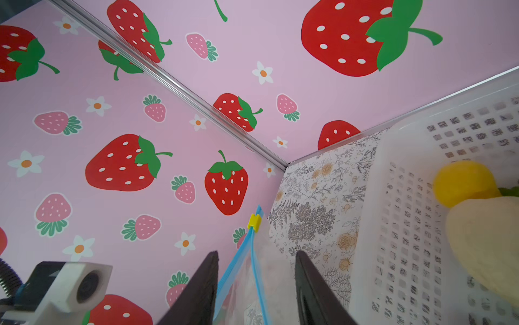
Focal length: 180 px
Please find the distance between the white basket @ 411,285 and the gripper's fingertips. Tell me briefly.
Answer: The gap from the gripper tips to the white basket @ 411,285 is around 20.5 cm.
